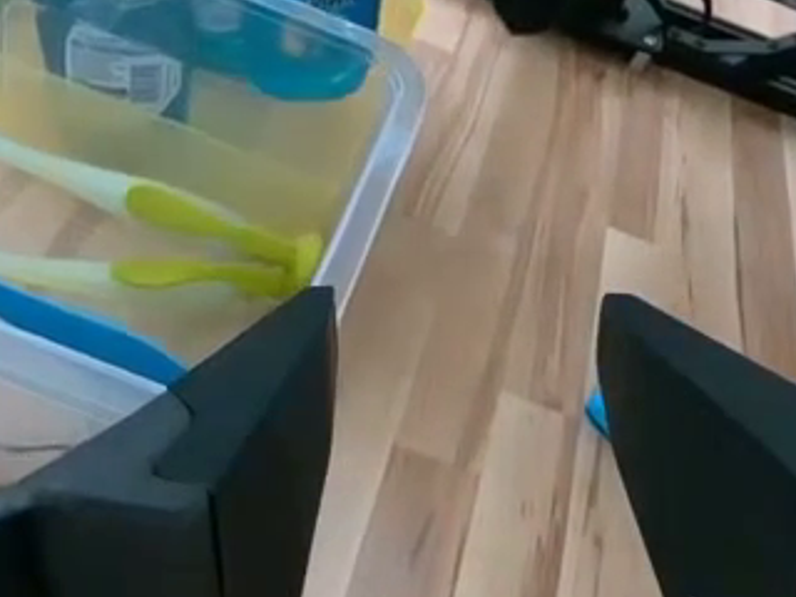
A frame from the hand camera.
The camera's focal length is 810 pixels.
Ignoring left-right and up-down, how far ahead of the fingers along the tool axis is the blue-liquid bottle at pixel 110,53 in mm?
277mm
lateral offset of the blue-liquid bottle at pixel 110,53 from the gripper fingers in mm?
left by 151mm
